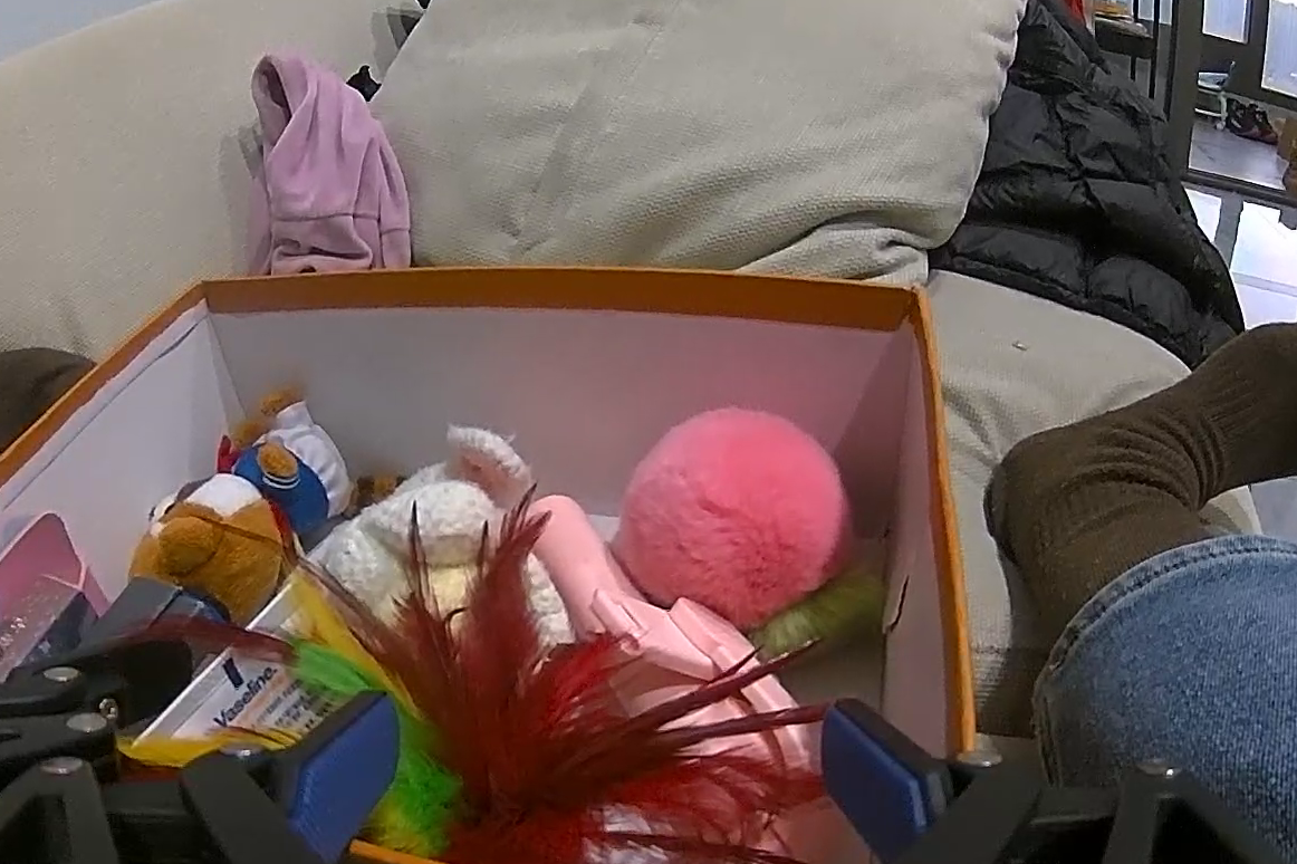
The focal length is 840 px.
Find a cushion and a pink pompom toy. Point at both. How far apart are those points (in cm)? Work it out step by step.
Cushion: pixel (655, 72), depth: about 46.6 cm
Pink pompom toy: pixel (736, 510), depth: about 25.6 cm
Difference in the image plane: about 27.3 cm
Depth difference = 46.6 - 25.6 = 21.0 cm
Distance = sqrt(difference in the image plane^2 + depth difference^2) = sqrt(27.3^2 + 21.0^2) = 34.4 cm
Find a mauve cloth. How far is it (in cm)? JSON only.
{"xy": [326, 202], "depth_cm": 47.6}
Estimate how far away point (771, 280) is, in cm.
26.7
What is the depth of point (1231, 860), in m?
0.061
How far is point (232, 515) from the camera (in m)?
0.288
